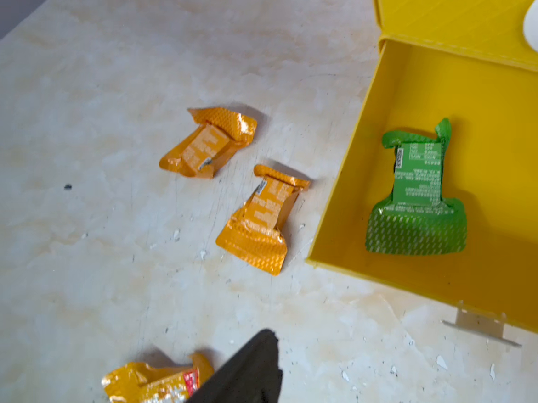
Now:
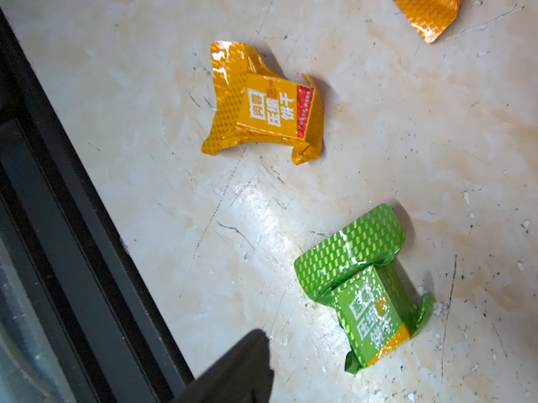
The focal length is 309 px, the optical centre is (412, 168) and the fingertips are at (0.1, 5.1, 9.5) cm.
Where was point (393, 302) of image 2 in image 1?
out of view
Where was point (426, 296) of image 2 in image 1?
out of view
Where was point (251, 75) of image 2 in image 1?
[141, 388]
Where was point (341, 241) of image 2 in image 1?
out of view
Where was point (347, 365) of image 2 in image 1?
out of view
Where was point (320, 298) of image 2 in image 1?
out of view
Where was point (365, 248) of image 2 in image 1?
out of view
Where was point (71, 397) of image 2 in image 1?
out of view
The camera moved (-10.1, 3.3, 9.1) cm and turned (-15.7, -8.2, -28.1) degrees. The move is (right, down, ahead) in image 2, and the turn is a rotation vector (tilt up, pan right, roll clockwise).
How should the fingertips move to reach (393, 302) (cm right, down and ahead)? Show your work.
In image 1: out of view, so can't triangulate
Depth ≈ 17.0 cm
Right of the camera ≈ -1.0 cm
Down from the camera ≈ 6.8 cm
Offset = (right, down, depth) − fingertips = (-1.0, 6.8, 17.0) − (0.1, 5.1, 9.5) = (-1.1, 1.7, 7.5) cm
Between the fingers? no
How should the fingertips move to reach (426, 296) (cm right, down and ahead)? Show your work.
In image 1: out of view, so can't triangulate
Depth ≈ 17.6 cm
Right of the camera ≈ 0.8 cm
Down from the camera ≈ 6.8 cm
Offset = (right, down, depth) − fingertips = (0.8, 6.8, 17.6) − (0.1, 5.1, 9.5) = (0.7, 1.7, 8.1) cm
Between the fingers? no
